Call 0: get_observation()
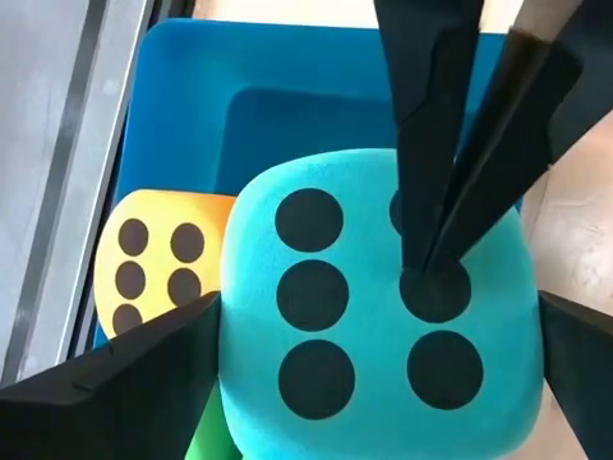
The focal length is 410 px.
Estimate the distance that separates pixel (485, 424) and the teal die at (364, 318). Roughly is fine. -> The distance is about 4 centimetres.
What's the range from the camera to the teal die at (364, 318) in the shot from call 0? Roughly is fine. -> That's 10 centimetres.
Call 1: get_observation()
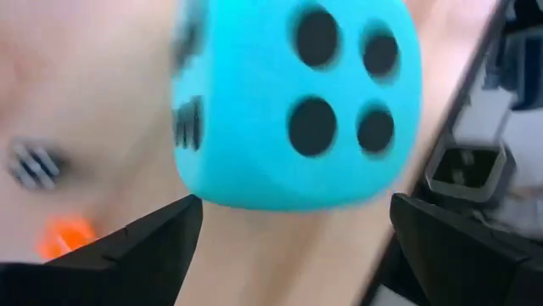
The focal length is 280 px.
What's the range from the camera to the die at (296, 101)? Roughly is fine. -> Close to 8 centimetres.
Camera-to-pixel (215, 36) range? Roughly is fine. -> The camera is 7 centimetres from pixel (215, 36).
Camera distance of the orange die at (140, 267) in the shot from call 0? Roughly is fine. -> 19 centimetres or so.
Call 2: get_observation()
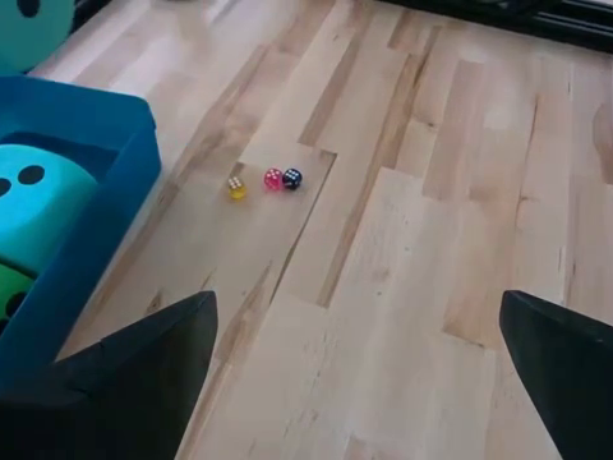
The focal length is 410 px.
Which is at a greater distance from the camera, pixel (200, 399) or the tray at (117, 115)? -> That's the tray at (117, 115).
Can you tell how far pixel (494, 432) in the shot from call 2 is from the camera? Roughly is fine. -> I'd say 27 centimetres.
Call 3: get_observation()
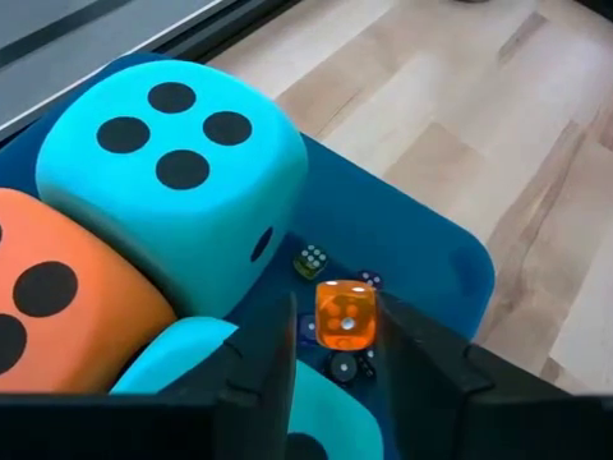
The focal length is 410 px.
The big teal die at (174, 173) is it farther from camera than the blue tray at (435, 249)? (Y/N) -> N
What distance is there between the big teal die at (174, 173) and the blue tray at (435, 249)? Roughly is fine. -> 11 centimetres or so.
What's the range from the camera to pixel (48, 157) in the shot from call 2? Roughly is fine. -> It's about 30 centimetres away.
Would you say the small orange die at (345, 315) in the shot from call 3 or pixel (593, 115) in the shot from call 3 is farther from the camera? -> Pixel (593, 115) in the shot from call 3 is farther.
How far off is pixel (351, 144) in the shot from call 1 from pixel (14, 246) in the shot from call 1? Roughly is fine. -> Just about 14 centimetres.
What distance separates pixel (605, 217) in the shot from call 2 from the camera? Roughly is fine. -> Its depth is about 37 centimetres.
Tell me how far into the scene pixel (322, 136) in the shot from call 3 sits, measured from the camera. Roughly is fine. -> Close to 27 centimetres.
